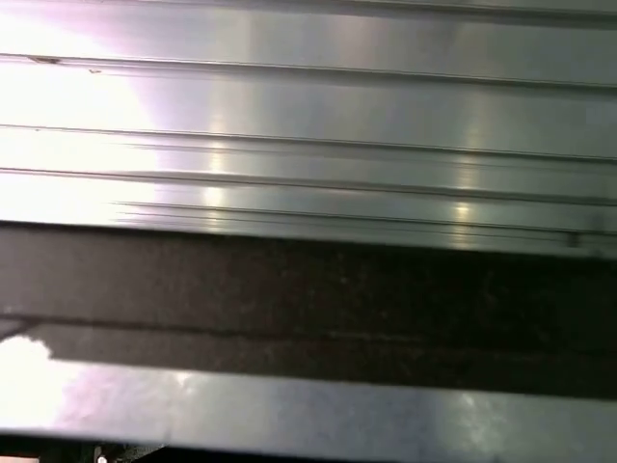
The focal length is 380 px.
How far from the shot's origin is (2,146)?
22.5cm

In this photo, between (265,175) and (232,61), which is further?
(265,175)

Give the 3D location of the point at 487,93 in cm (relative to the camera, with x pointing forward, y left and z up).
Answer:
(20.3, -9.6, 7.7)

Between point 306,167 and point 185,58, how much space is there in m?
0.087

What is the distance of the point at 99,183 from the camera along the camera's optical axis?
0.751 feet

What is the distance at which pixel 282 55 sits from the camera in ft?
0.657

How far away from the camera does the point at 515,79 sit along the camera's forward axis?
0.642ft

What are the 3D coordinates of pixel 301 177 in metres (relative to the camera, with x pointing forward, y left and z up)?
(0.224, 0.004, 0.034)

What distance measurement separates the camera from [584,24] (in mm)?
195

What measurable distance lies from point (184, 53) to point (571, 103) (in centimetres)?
20.9

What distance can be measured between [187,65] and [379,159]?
117mm

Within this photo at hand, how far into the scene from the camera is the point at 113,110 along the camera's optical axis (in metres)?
0.216

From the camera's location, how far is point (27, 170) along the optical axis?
22.9 cm

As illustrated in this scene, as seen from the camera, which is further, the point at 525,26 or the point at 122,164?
the point at 122,164

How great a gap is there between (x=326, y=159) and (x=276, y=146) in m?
0.030

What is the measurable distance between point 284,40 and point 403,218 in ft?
0.390

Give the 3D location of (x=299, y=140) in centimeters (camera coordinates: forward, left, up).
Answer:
(21.6, 0.5, 5.4)

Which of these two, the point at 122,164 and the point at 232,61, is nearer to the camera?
the point at 232,61

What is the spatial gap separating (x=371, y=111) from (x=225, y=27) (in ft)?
0.294

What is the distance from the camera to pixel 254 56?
0.201 meters

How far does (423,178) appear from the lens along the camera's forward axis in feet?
0.729
